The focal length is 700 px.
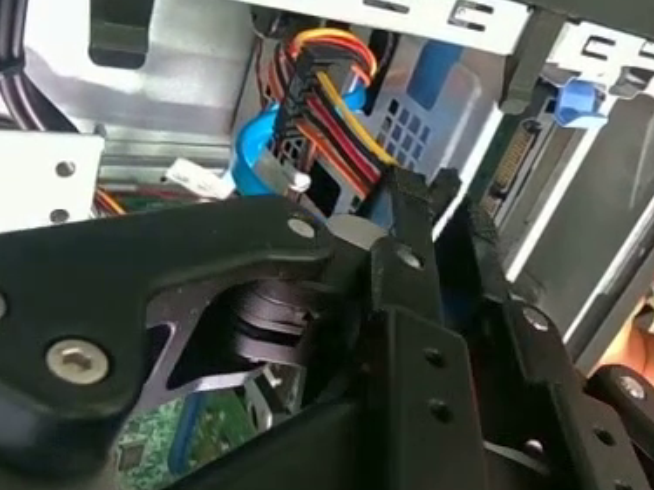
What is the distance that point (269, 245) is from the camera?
0.104m

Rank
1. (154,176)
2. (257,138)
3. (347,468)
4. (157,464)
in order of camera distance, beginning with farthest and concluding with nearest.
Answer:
(157,464) → (154,176) → (257,138) → (347,468)

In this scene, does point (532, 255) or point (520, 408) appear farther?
point (532, 255)

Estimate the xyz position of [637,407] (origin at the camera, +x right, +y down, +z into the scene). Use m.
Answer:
(0.050, 0.026, 0.107)

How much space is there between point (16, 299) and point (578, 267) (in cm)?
24.0

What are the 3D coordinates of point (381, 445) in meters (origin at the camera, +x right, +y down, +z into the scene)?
(0.006, 0.022, 0.074)

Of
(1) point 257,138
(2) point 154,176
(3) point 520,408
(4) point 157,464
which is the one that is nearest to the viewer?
(3) point 520,408

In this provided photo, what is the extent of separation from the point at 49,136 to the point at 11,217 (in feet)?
0.055

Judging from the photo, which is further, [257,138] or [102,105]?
[102,105]

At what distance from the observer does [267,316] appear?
0.363 ft

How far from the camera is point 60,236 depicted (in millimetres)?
86

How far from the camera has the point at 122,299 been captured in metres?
0.081

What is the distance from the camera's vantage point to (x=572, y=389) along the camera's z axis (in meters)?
0.099

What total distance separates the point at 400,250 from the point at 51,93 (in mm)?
217

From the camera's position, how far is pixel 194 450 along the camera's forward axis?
1.374 feet

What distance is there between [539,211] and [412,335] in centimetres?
15.5

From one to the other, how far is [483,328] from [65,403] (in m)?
0.079

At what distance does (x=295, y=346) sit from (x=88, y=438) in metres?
0.050

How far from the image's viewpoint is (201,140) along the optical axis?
0.336 m

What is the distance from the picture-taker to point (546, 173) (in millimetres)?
221

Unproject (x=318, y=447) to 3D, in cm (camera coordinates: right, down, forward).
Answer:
(-0.1, 2.3, 7.8)

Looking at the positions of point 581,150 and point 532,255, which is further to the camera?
point 532,255

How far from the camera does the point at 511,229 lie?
0.755ft
